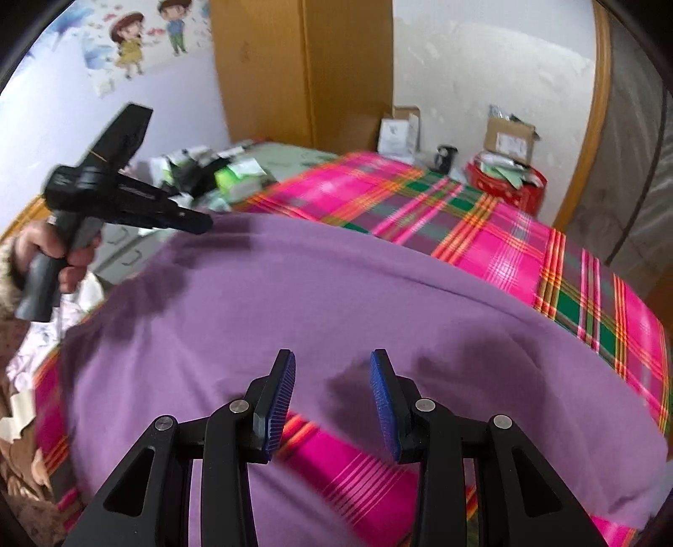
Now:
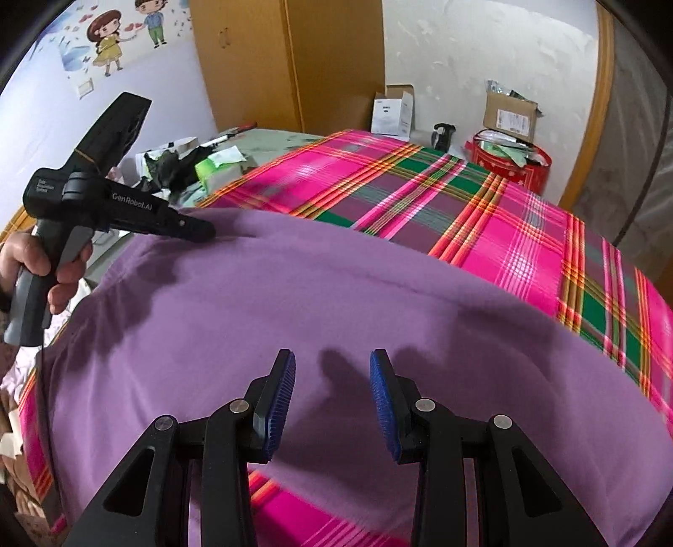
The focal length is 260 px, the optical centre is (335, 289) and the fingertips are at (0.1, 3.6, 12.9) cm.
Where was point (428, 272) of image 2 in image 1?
[429, 268]
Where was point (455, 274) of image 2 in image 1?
[449, 270]
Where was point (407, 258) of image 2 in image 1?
[409, 255]
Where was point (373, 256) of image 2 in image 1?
[377, 253]
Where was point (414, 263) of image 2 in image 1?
[415, 259]
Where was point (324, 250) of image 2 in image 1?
[330, 248]
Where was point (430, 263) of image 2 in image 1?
[430, 262]
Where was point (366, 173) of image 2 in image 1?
[377, 191]
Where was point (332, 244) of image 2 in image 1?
[338, 242]
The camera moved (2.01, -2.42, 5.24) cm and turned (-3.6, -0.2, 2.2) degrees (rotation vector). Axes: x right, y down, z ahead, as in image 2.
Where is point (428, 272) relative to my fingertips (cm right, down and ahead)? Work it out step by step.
Same point in image 1: (429, 268)
Lens distortion: small
With the camera's turn undone = (429, 268) rotated by (3.6, 0.2, -2.2) degrees = (430, 248)
Parallax in y = 248 - 272 = -24 px
Pixels from centre = 248 - 289 = -41 px
Depth = (focal length · move down - pixels from centre · move ahead) / parallax = (260 · (-2.42) - (-41) · 5.24) / (-24) = (-629.2 - (-214.84)) / (-24) = -414.36 / (-24) = 17.3 cm
Right of the camera ≈ 6.5 cm
Down from the camera ≈ -1.2 cm
Offset = (right, down, depth) - fingertips = (6.5, -1.2, 17.3) - (0.1, 3.6, 12.9) = (6.4, -4.8, 4.4) cm
Between the fingers? no
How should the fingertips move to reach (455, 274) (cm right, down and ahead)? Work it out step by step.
Same point in image 1: (449, 270)
Lens distortion: small
With the camera's turn undone = (449, 270) rotated by (3.6, 0.2, -2.2) degrees = (450, 249)
Parallax in y = 249 - 274 = -25 px
Pixels from centre = 249 - 289 = -40 px
Depth = (focal length · move down - pixels from centre · move ahead) / parallax = (260 · (-2.42) - (-40) · 5.24) / (-25) = (-629.2 - (-209.6)) / (-25) = -419.6 / (-25) = 16.8 cm
Right of the camera ≈ 8.4 cm
Down from the camera ≈ -1.0 cm
Offset = (right, down, depth) - fingertips = (8.4, -1.0, 16.8) - (0.1, 3.6, 12.9) = (8.3, -4.6, 3.9) cm
Between the fingers? no
